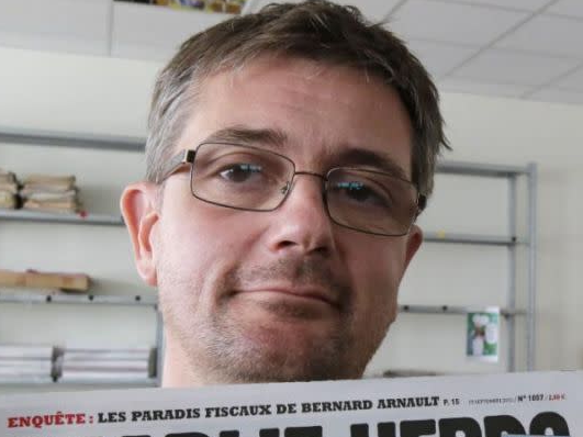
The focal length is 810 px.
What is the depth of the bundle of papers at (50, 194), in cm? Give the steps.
Edge pixels: (19, 194), (79, 195)
True size ≈ 28.6 cm
Size in the image = √((79 − 19)² + (195 − 194)²) = 60 px
Distance from the camera = focal length × true size / size in the image = 810 × 28.6 / 60 = 386.1 cm
